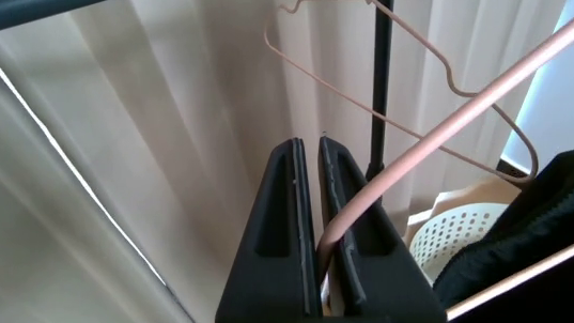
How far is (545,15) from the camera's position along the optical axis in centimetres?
87.1

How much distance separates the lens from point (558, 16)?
90.2 cm

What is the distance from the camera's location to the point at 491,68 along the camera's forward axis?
2.993ft

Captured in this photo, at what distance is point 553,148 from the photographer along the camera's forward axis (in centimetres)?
111.4

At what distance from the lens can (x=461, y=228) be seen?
1132 millimetres

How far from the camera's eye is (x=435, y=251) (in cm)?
119.0

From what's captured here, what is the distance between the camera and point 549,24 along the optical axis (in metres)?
0.907

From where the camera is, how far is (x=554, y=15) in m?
0.887

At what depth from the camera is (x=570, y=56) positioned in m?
0.947
